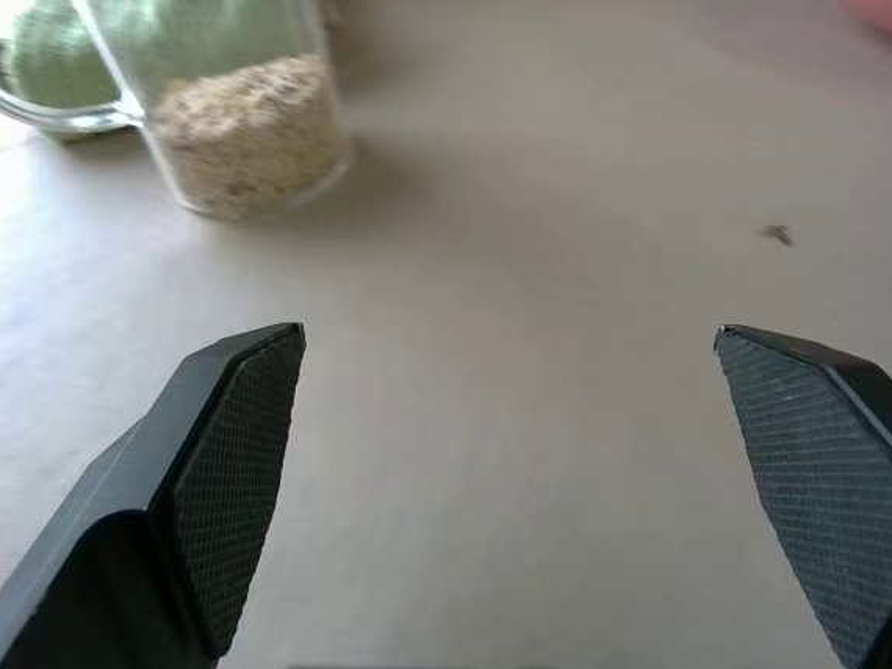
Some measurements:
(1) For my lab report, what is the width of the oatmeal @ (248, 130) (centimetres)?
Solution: 5.4 cm
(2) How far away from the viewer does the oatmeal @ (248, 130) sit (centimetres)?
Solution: 18.0 cm
